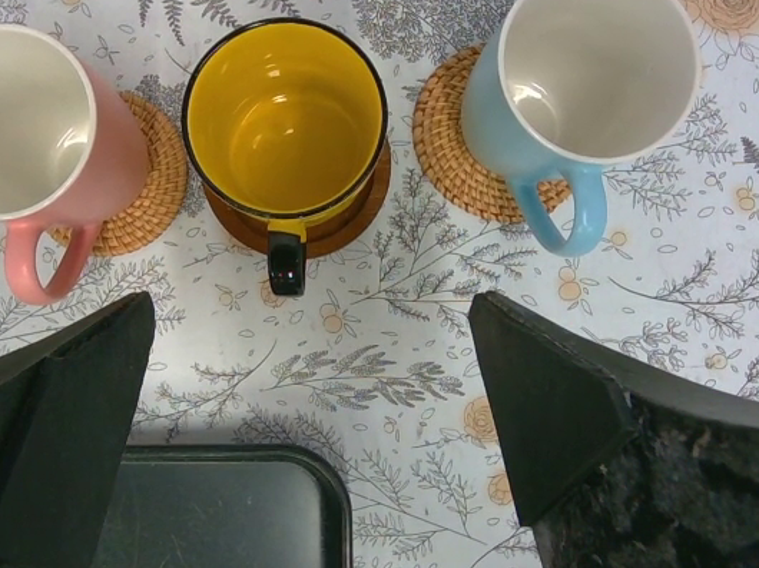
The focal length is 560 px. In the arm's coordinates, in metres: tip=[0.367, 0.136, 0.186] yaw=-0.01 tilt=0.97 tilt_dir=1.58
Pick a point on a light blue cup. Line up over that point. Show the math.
Light blue cup: pixel (587, 76)
Spot straight below the gripper: (326, 297)
Gap right in the picture ~ 0.134 m
Gap up in the picture ~ 0.111 m
Picture right, in the arm's axes = (cos(yaw), sin(yaw)) = (cos(-0.01), sin(-0.01)) = (1.000, -0.010)
Picture up, in the arm's axes = (-sin(yaw), cos(yaw)) = (0.010, 1.000)
Move = gap right * picture right + gap up * picture up = 0.134 * (1.000, -0.010) + 0.111 * (0.010, 1.000) = (0.135, 0.110) m
Goal = tip + move = (0.367, 0.136) + (0.135, 0.110) = (0.502, 0.246) m
Distance to move = sqrt(0.135**2 + 0.110**2) = 0.174 m
Lined up already (within 0.02 m)? 0.174 >= 0.02, so no
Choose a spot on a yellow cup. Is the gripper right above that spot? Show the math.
Yellow cup: pixel (285, 115)
Spot straight below the gripper: (326, 297)
Gap right in the picture ~ -0.023 m
Gap up in the picture ~ 0.105 m
Picture right, in the arm's axes = (cos(yaw), sin(yaw)) = (cos(-0.01), sin(-0.01)) = (1.000, -0.010)
Picture up, in the arm's axes = (-sin(yaw), cos(yaw)) = (0.010, 1.000)
Move = gap right * picture right + gap up * picture up = -0.023 * (1.000, -0.010) + 0.105 * (0.010, 1.000) = (-0.022, 0.105) m
Goal = tip + move = (0.367, 0.136) + (-0.022, 0.105) = (0.345, 0.241) m
Distance to move = sqrt((-0.022)**2 + 0.105**2) = 0.107 m
Lined up (within 0.02 m)? 0.107 >= 0.02, so no
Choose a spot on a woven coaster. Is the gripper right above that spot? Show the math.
Woven coaster: pixel (467, 183)
Spot straight below the gripper: (326, 297)
Gap right in the picture ~ 0.081 m
Gap up in the picture ~ 0.066 m
Picture right, in the arm's axes = (cos(yaw), sin(yaw)) = (cos(-0.01), sin(-0.01)) = (1.000, -0.010)
Picture up, in the arm's axes = (-sin(yaw), cos(yaw)) = (0.010, 1.000)
Move = gap right * picture right + gap up * picture up = 0.081 * (1.000, -0.010) + 0.066 * (0.010, 1.000) = (0.082, 0.065) m
Goal = tip + move = (0.367, 0.136) + (0.082, 0.065) = (0.449, 0.201) m
Distance to move = sqrt(0.082**2 + 0.065**2) = 0.105 m
Lined up (within 0.02 m)? 0.105 >= 0.02, so no
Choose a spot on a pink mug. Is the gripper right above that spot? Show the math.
Pink mug: pixel (17, 136)
Spot straight below the gripper: (326, 297)
Gap right in the picture ~ -0.160 m
Gap up in the picture ~ 0.084 m
Picture right, in the arm's axes = (cos(yaw), sin(yaw)) = (cos(-0.01), sin(-0.01)) = (1.000, -0.010)
Picture up, in the arm's axes = (-sin(yaw), cos(yaw)) = (0.010, 1.000)
Move = gap right * picture right + gap up * picture up = -0.160 * (1.000, -0.010) + 0.084 * (0.010, 1.000) = (-0.159, 0.086) m
Goal = tip + move = (0.367, 0.136) + (-0.159, 0.086) = (0.208, 0.222) m
Distance to move = sqrt((-0.159)**2 + 0.086**2) = 0.181 m
Lined up (within 0.02 m)? 0.181 >= 0.02, so no
